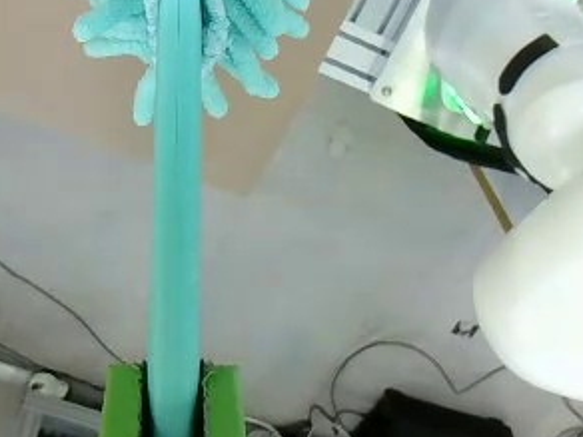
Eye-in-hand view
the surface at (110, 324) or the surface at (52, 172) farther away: the surface at (110, 324)
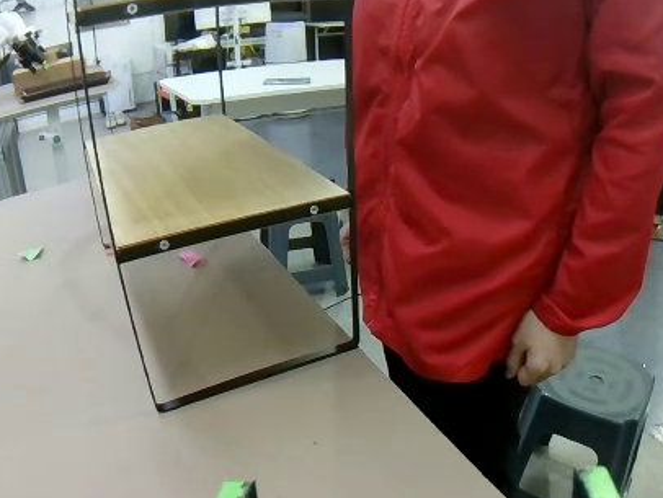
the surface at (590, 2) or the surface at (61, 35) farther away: the surface at (61, 35)
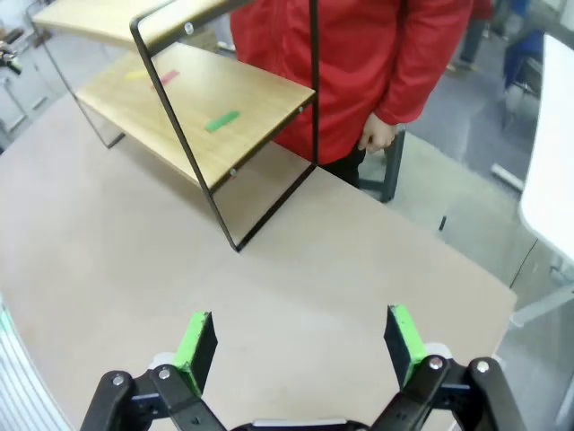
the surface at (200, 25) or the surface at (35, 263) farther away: the surface at (35, 263)
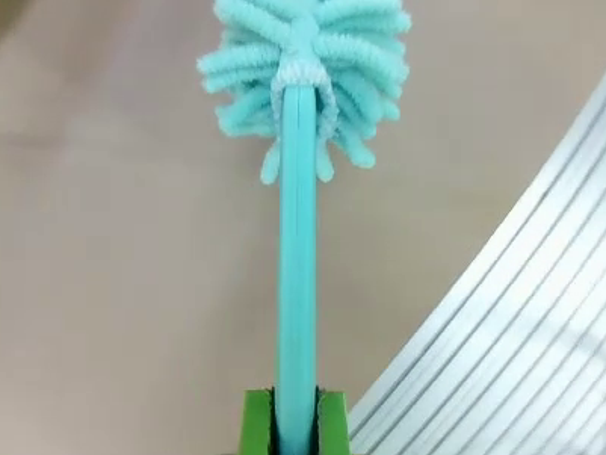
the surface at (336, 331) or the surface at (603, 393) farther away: the surface at (603, 393)
